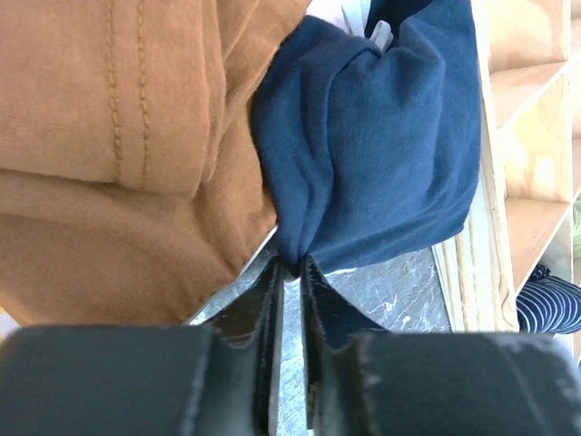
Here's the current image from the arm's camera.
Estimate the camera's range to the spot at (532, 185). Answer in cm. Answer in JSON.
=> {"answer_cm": 28.2}
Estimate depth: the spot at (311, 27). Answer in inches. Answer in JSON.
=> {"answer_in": 4.4}
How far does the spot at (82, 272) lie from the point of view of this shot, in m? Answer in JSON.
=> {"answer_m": 0.077}
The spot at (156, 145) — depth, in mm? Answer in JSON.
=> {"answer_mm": 68}
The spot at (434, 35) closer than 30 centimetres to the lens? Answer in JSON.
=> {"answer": true}
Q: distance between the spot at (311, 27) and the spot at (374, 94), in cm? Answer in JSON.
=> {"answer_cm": 2.9}
